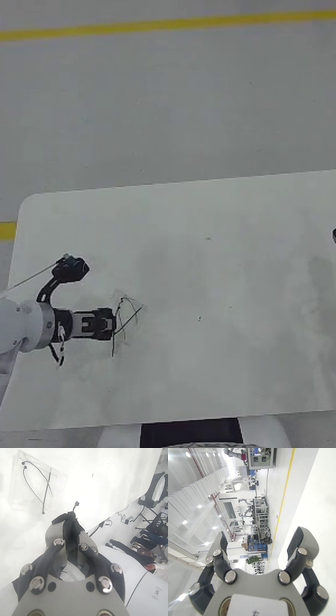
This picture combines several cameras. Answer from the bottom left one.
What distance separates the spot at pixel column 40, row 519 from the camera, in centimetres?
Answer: 22.3 cm.
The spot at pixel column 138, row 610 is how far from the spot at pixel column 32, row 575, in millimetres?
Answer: 324 mm.
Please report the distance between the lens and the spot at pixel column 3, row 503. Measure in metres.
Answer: 0.155 m.
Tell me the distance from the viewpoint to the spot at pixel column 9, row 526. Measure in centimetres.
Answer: 18.2 cm.
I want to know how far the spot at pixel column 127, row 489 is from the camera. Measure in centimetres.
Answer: 45.3 cm.
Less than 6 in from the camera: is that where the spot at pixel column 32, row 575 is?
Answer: Yes.
